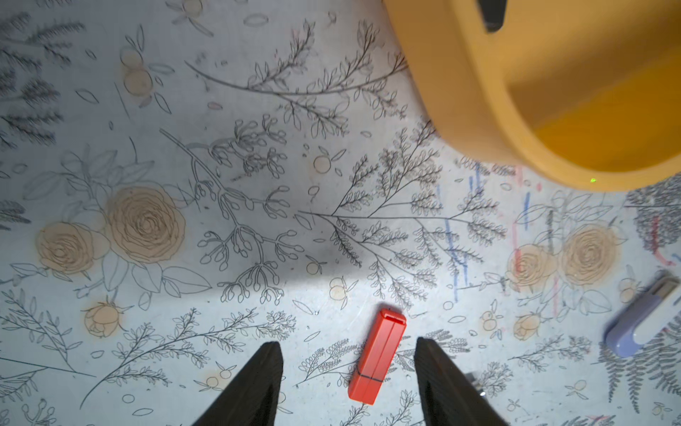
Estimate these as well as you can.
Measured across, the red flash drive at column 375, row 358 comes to 1.9 cm.
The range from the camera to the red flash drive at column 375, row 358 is 14.3 cm.
